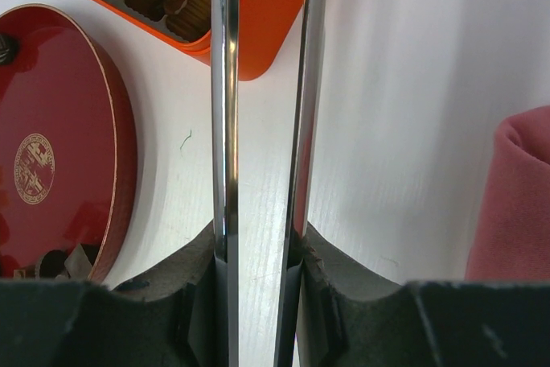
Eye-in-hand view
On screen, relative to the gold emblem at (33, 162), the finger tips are lower.
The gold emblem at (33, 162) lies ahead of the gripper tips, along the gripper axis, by 15 cm.
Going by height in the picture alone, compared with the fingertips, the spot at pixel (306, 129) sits higher.
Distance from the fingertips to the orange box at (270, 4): 12 cm.
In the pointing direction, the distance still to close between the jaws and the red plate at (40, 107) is 19 cm.
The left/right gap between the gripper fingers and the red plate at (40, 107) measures 22 cm to the left.
